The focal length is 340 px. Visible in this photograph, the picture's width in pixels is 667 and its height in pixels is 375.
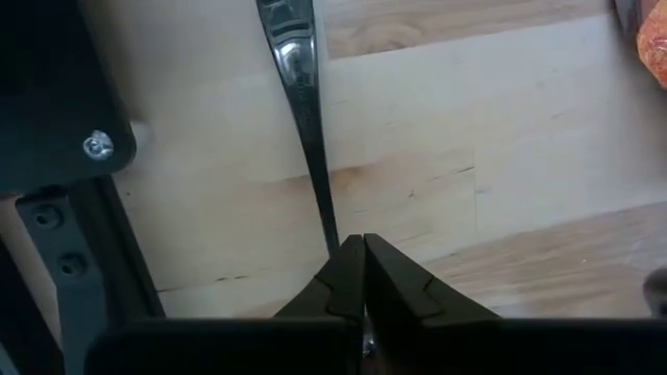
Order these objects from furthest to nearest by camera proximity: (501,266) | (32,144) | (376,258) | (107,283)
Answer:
(501,266), (107,283), (32,144), (376,258)

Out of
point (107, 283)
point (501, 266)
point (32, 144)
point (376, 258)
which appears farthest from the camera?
point (501, 266)

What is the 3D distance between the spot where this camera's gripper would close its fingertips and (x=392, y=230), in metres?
0.05

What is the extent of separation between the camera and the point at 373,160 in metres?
0.14

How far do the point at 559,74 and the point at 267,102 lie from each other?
0.396ft

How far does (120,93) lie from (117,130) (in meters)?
0.03

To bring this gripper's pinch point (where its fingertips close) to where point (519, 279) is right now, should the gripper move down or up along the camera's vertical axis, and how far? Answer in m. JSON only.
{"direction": "down", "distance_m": 0.026}

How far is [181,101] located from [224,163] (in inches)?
1.13

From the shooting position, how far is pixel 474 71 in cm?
13.6

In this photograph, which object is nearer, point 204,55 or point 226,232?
point 204,55

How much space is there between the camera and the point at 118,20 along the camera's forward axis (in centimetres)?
12.1

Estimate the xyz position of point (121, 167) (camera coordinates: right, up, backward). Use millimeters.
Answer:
(-73, 8, -114)

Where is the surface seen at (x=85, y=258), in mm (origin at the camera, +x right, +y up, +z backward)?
(-93, -25, -124)

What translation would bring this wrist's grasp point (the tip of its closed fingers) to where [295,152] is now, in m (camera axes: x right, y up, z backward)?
(-0.027, 0.035, -0.032)

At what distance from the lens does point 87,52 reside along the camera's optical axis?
103 millimetres

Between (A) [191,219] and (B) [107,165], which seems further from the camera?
(A) [191,219]

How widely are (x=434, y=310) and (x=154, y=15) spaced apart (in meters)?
0.13

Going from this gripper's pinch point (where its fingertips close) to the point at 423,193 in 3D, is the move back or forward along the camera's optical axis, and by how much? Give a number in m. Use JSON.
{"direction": "forward", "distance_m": 0.042}

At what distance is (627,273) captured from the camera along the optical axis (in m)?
0.17

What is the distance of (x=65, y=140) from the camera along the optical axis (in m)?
0.11

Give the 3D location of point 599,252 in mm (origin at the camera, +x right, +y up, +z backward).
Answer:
(132, -31, -167)

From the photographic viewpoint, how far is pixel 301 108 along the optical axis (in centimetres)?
13.0

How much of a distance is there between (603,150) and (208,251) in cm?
18.4

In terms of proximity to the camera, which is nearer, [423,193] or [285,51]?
[285,51]

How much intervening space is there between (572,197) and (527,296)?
0.06 metres

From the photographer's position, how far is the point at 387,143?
0.469ft

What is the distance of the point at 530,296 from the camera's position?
0.568 ft
